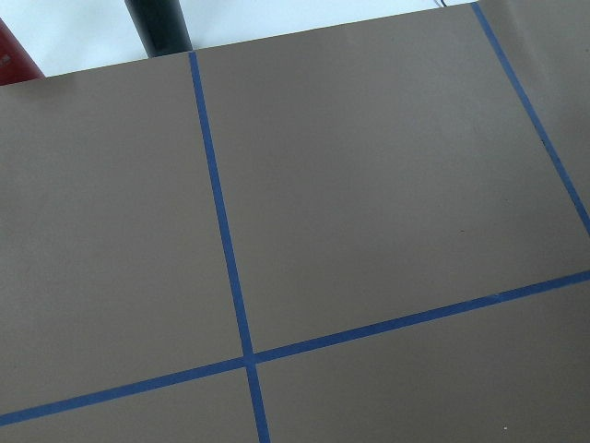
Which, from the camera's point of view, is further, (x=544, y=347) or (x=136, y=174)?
(x=136, y=174)

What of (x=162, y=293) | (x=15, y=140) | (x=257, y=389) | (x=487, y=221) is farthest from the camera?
(x=15, y=140)

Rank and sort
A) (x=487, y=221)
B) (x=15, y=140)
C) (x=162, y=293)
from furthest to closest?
(x=15, y=140), (x=487, y=221), (x=162, y=293)

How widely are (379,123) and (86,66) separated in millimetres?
465

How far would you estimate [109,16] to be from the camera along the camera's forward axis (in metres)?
0.701

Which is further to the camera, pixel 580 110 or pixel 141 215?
pixel 580 110

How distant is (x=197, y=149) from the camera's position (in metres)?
0.515

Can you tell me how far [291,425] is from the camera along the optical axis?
408mm

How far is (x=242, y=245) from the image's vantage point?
47.2cm

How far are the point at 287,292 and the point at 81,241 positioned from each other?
0.767 ft

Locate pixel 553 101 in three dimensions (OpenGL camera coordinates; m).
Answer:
(0.328, 0.156, -0.543)

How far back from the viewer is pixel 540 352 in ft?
1.421

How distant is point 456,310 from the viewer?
44.8cm

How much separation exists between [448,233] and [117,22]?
0.610 metres

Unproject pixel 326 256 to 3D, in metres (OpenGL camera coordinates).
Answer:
(0.034, -0.035, -0.468)

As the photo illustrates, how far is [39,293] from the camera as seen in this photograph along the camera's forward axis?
1.482 ft

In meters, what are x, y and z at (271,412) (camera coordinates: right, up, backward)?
(-0.023, -0.181, -0.412)

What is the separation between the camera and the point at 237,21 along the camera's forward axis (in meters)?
0.702

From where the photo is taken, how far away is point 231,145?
0.518 m

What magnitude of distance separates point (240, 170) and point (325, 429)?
0.292m

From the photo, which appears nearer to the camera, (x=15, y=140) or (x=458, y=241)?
(x=458, y=241)

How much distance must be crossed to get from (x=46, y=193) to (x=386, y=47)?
462 millimetres

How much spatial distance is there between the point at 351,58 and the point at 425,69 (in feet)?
0.319
